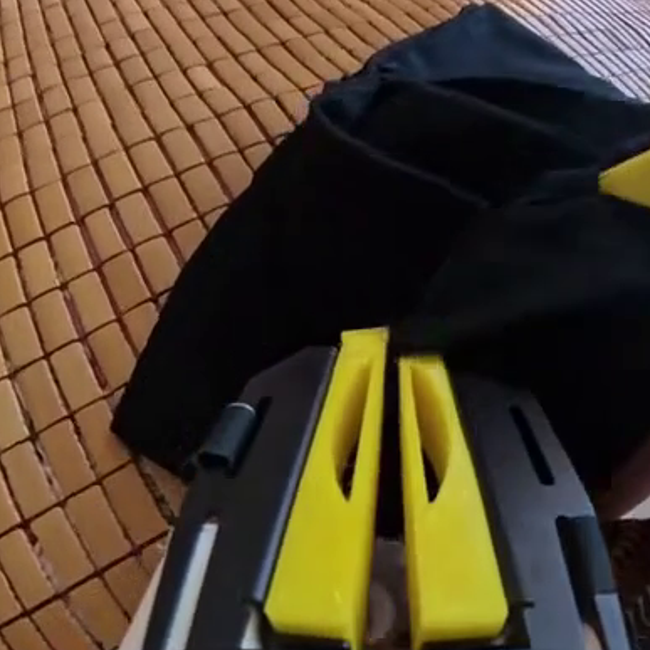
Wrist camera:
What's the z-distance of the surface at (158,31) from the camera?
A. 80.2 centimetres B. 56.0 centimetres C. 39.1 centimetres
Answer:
C
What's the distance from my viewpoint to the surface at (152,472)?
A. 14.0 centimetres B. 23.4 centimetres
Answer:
B
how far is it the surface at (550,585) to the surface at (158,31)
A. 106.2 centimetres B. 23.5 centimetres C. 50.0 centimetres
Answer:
C
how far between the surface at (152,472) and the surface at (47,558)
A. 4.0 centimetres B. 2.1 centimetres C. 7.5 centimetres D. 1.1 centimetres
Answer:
C
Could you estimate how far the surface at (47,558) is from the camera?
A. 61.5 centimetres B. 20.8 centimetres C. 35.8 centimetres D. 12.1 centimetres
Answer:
B
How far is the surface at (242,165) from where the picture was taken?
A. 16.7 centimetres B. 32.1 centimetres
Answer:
B
